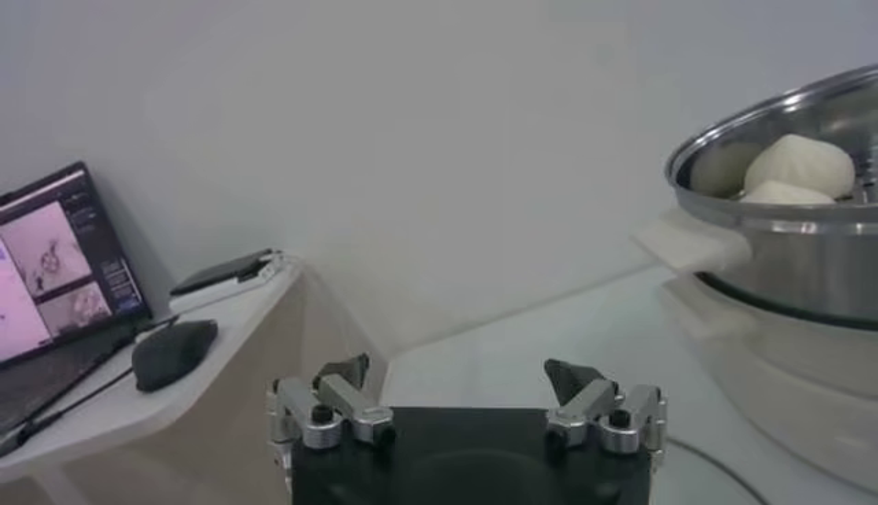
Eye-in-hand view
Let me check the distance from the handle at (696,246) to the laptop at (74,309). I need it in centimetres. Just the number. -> 83.4
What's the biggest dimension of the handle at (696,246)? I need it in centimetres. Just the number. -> 7.1
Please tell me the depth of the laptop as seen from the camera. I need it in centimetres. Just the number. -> 68.6
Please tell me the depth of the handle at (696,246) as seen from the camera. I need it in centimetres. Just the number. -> 29.8
